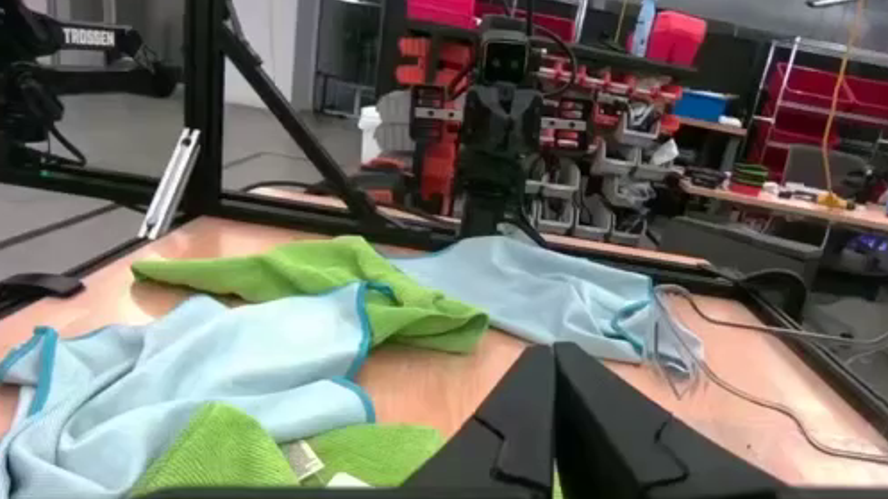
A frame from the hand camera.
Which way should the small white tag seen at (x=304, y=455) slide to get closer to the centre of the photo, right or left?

right

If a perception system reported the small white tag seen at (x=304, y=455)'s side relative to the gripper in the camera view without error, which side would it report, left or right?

left

